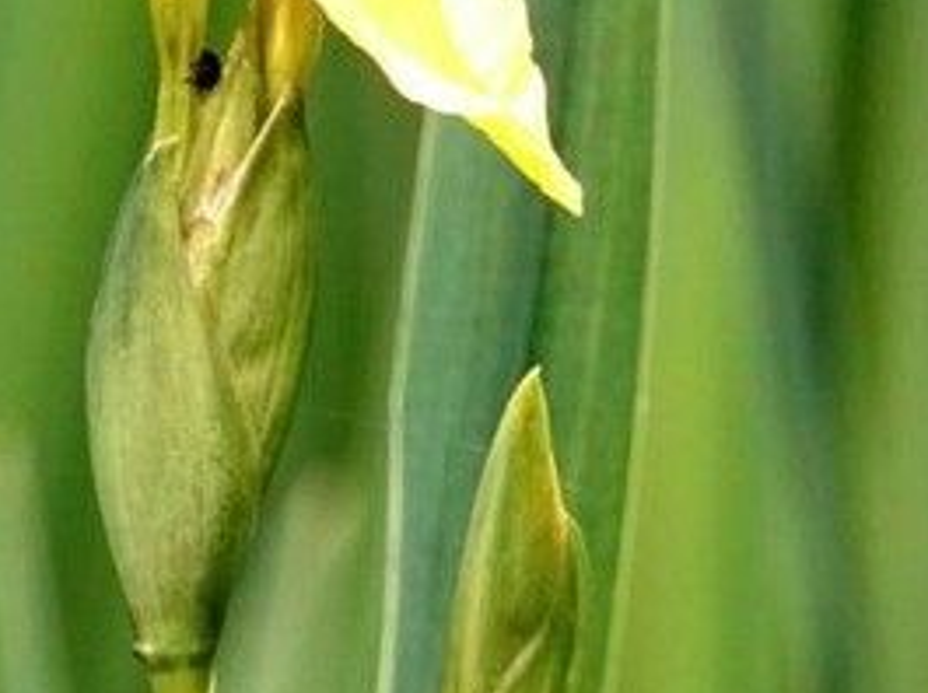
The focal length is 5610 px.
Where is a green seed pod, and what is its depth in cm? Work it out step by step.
Position in the image: (201, 358)
Opposite edges: (159, 659), (243, 36)
Size in pixels = sqrt((243 - 159)^2 + (659 - 36)^2) = 629 px
True size ≈ 6.2 cm
Distance from the camera = focal length * true size / size in pixels = 5610 * 6.2 / 629 = 55.3 cm
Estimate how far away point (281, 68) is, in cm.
55.3
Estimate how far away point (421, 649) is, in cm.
61.7
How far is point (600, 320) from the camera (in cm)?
62.2
